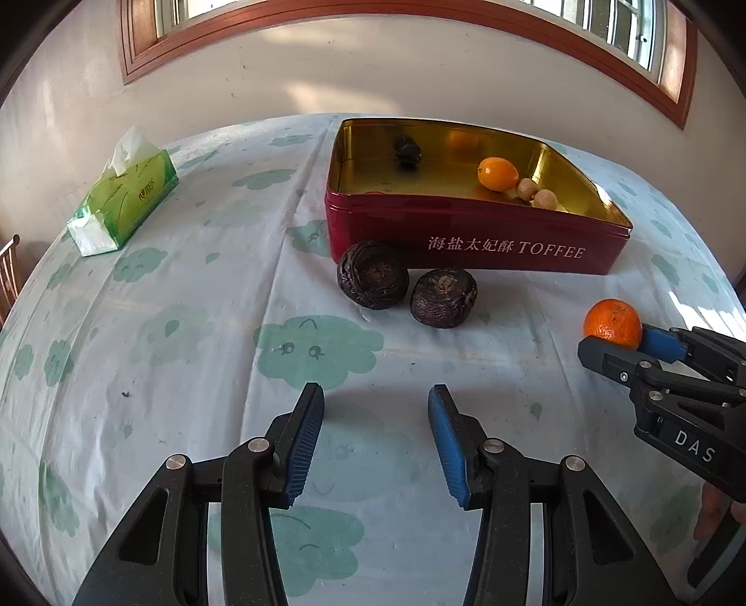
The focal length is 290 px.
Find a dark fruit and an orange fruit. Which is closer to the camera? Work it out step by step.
Dark fruit: at (371, 272), depth ≈ 14.6 cm
Orange fruit: at (495, 173), depth ≈ 23.4 cm
Comparison: 14.6 < 23.4
Answer: dark fruit
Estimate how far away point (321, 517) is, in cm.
9.5
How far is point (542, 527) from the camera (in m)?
0.085
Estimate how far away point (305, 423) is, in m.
0.092
